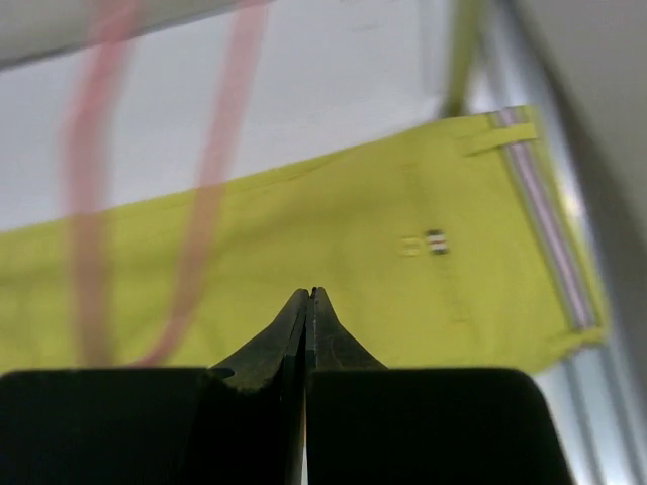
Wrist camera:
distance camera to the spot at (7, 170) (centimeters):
45.1
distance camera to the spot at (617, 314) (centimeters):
32.8
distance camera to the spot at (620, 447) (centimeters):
30.9
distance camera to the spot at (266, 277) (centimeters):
36.9
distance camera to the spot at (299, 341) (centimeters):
9.6
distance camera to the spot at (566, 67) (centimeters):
34.8
